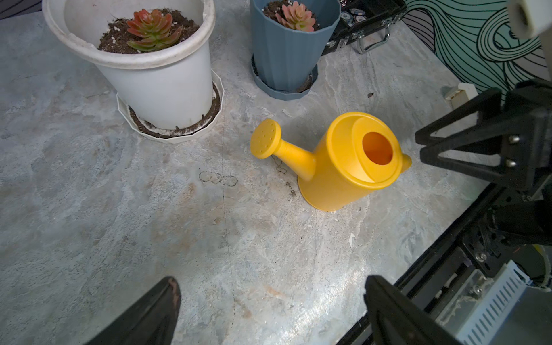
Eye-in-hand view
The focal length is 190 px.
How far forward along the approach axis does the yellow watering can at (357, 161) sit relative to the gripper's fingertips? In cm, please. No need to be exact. Approx. 13 centimeters.
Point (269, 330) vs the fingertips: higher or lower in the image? In the image, point (269, 330) appears lower than the fingertips.
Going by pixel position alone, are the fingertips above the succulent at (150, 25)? No.
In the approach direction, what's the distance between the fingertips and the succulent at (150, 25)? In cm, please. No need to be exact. Around 23 centimeters to go.
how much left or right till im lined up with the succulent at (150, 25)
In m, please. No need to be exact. 0.15 meters to the left to line up with the succulent at (150, 25).
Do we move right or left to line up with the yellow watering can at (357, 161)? It's right for the yellow watering can at (357, 161).
